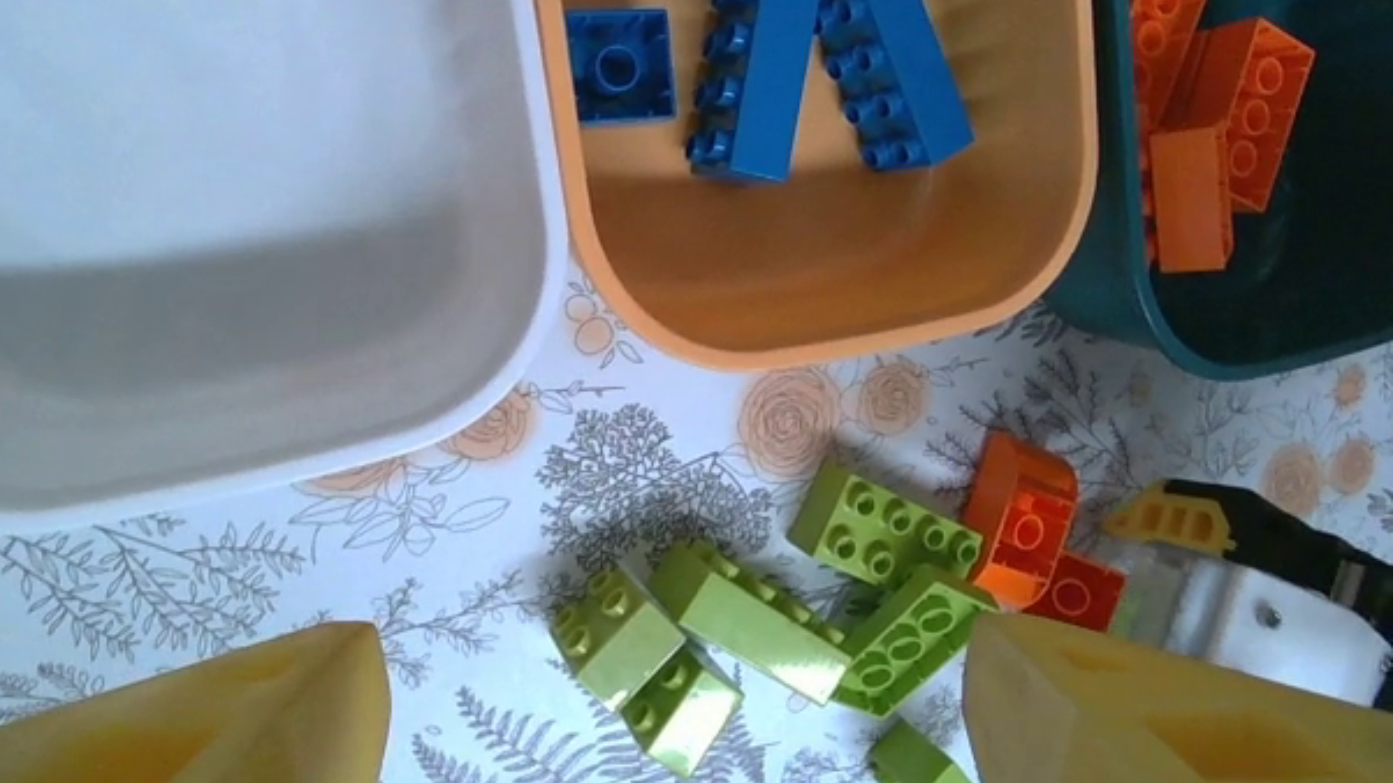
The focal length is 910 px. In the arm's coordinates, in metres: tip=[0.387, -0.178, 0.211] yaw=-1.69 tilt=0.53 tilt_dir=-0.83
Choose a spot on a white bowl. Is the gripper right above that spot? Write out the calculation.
White bowl: pixel (188, 119)
Going straight down, the gripper lands at: (442, 410)
Gap right in the image ~ -0.067 m
Gap up in the image ~ 0.085 m
Image right, in the arm's axes = (cos(yaw), sin(yaw)) = (cos(-1.69), sin(-1.69)) = (-0.119, -0.993)
Image up, in the arm's axes = (-sin(yaw), cos(yaw)) = (0.993, -0.119)
Move = gap right * image right + gap up * image up = -0.067 * (-0.119, -0.993) + 0.085 * (0.993, -0.119) = (0.092, 0.056) m
Goal = tip + move = (0.387, -0.178) + (0.092, 0.056) = (0.479, -0.122) m
Length of the move = sqrt(0.092**2 + 0.056**2) = 0.108 m
Lined up (within 0.02 m)? 0.108 >= 0.02, so no
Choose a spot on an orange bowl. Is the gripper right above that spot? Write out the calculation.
Orange bowl: pixel (837, 269)
Going straight down, the gripper lands at: (442, 410)
Gap right in the image ~ 0.131 m
Gap up in the image ~ 0.041 m
Image right, in the arm's axes = (cos(yaw), sin(yaw)) = (cos(-1.69), sin(-1.69)) = (-0.119, -0.993)
Image up, in the arm's axes = (-sin(yaw), cos(yaw)) = (0.993, -0.119)
Move = gap right * image right + gap up * image up = 0.131 * (-0.119, -0.993) + 0.041 * (0.993, -0.119) = (0.025, -0.135) m
Goal = tip + move = (0.387, -0.178) + (0.025, -0.135) = (0.412, -0.313) m
Length of the move = sqrt(0.025**2 + (-0.135)**2) = 0.137 m
Lined up (within 0.02 m)? 0.137 >= 0.02, so no
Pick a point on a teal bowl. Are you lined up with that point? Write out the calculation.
Teal bowl: pixel (1301, 339)
Going straight down, the gripper lands at: (442, 410)
Gap right in the image ~ 0.291 m
Gap up in the image ~ 0.015 m
Image right, in the arm's axes = (cos(yaw), sin(yaw)) = (cos(-1.69), sin(-1.69)) = (-0.119, -0.993)
Image up, in the arm's axes = (-sin(yaw), cos(yaw)) = (0.993, -0.119)
Move = gap right * image right + gap up * image up = 0.291 * (-0.119, -0.993) + 0.015 * (0.993, -0.119) = (-0.020, -0.291) m
Goal = tip + move = (0.387, -0.178) + (-0.020, -0.291) = (0.367, -0.469) m
Length of the move = sqrt((-0.020)**2 + (-0.291)**2) = 0.292 m
Lined up (within 0.02 m)? 0.292 >= 0.02, so no
